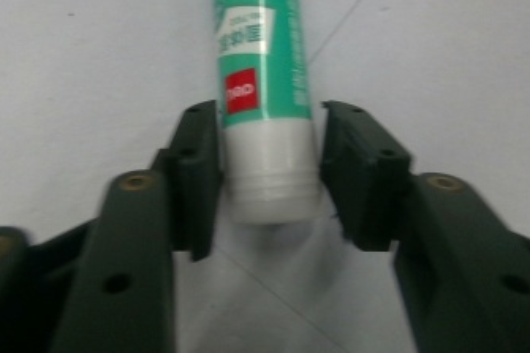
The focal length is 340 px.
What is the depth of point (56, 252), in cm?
6.5
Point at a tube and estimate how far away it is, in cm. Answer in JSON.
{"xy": [261, 51], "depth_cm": 8.6}
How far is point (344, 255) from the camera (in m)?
0.106
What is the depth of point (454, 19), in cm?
11.1
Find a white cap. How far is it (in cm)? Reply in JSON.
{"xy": [272, 176], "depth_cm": 8.5}
